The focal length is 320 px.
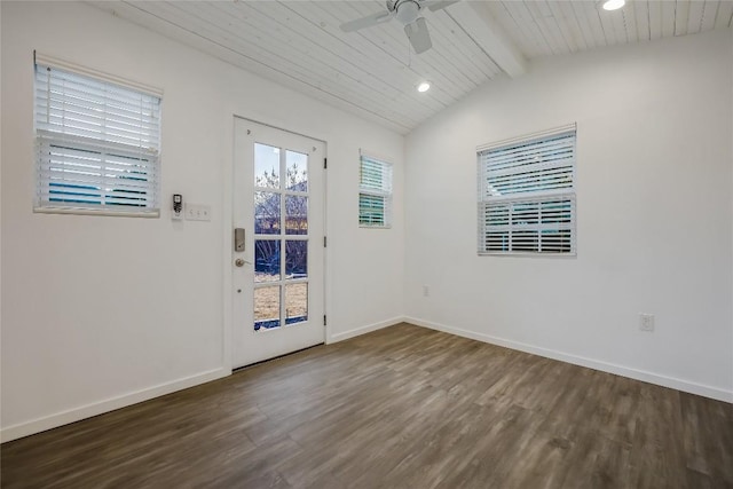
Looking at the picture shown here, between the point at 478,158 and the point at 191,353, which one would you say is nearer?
the point at 191,353

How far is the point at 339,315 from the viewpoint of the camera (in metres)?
3.69

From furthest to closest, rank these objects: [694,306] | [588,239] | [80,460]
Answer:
[588,239] > [694,306] > [80,460]

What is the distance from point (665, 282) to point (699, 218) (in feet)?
1.78

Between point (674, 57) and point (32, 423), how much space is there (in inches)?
205

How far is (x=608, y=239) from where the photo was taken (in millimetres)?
2869

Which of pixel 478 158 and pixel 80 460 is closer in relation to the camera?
pixel 80 460

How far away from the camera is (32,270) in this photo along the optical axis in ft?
6.36

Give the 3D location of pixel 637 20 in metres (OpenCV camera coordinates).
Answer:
(2.10, -1.74, 2.50)

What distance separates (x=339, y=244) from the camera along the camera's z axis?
12.1 ft

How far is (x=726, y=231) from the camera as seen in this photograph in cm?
238

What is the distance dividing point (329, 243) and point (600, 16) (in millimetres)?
3047

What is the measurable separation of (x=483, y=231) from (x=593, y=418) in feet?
6.76

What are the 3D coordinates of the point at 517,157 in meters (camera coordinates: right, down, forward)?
(1.62, -0.94, 3.47)

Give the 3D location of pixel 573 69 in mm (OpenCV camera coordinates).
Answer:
(1972, -1672, 3074)

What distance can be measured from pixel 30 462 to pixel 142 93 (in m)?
2.34

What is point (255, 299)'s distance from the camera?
300 centimetres

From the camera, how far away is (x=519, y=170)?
3.45 meters

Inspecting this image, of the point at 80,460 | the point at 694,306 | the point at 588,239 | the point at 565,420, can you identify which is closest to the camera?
the point at 80,460

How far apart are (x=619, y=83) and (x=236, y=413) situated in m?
4.06

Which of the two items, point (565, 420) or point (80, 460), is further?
point (565, 420)

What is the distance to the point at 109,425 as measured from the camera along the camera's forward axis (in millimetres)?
2033

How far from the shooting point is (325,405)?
7.49 feet
